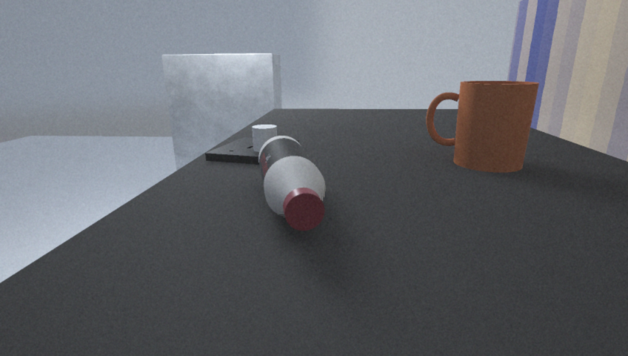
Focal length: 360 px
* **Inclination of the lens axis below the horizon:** 18 deg
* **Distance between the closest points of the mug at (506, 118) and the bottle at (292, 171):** 8 inches
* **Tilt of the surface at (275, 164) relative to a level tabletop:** 37 deg
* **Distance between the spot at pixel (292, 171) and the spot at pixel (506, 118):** 11 inches
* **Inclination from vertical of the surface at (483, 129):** 1 deg
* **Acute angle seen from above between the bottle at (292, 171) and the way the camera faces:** 11 deg
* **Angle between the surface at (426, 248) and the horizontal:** 0 deg
